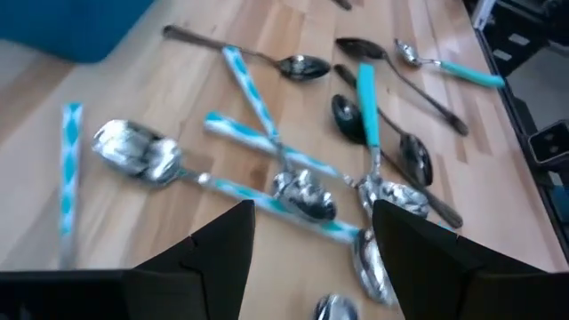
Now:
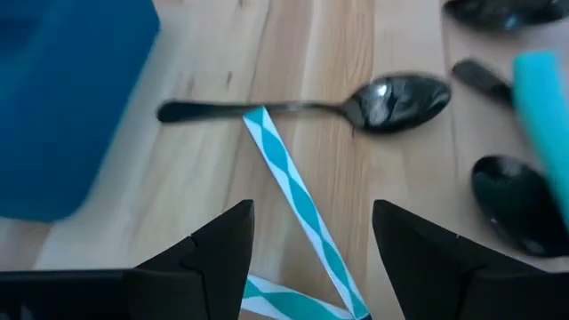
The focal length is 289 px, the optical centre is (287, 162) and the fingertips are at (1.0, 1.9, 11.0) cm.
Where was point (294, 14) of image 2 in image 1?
[259, 9]
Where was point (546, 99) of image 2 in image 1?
[367, 84]
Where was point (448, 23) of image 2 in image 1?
[337, 48]
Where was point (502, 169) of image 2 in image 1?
[345, 103]
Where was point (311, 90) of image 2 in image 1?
[263, 48]
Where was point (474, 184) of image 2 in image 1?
[332, 106]
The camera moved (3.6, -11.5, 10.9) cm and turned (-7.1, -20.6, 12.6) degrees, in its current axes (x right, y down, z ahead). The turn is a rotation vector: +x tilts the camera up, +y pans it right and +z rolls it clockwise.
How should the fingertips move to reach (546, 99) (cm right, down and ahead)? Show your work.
In image 1: (367, 84)
Lens distortion: small
With the camera's turn undone = (367, 84) rotated by (7.1, 20.6, -12.6) degrees = (475, -7)
Disparity in y = -7 - 99 = -106 px
Pixels from centre = -7 - 162 = -169 px
Depth = (focal length × move down - pixels from centre × move ahead) / disparity = (289 × (-11.5) - (-169) × 10.9) / (-106) = (-3323.5 - (-1842.1)) / (-106) = -1481.4 / (-106) = 14.0 cm
Right of the camera ≈ 12.7 cm
Down from the camera ≈ -3.1 cm
Offset = (right, down, depth) - fingertips = (12.7, -3.1, 14.0) - (1.0, 1.9, 11.0) = (11.7, -5.0, 3.0) cm
Between the fingers? no
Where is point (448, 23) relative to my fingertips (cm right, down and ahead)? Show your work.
In image 1: (337, 48)
Lens distortion: small
With the camera's turn undone = (337, 48) rotated by (7.1, 20.6, -12.6) degrees = (426, -37)
Disparity in y = -37 - 23 = -60 px
Pixels from centre = -37 - 162 = -199 px
Depth = (focal length × move down - pixels from centre × move ahead) / disparity = (289 × (-11.5) - (-199) × 10.9) / (-60) = (-3323.5 - (-2169.1)) / (-60) = -1154.4 / (-60) = 19.2 cm
Right of the camera ≈ 10.8 cm
Down from the camera ≈ -9.4 cm
Offset = (right, down, depth) - fingertips = (10.8, -9.4, 19.2) - (1.0, 1.9, 11.0) = (9.8, -11.3, 8.2) cm
Between the fingers? no
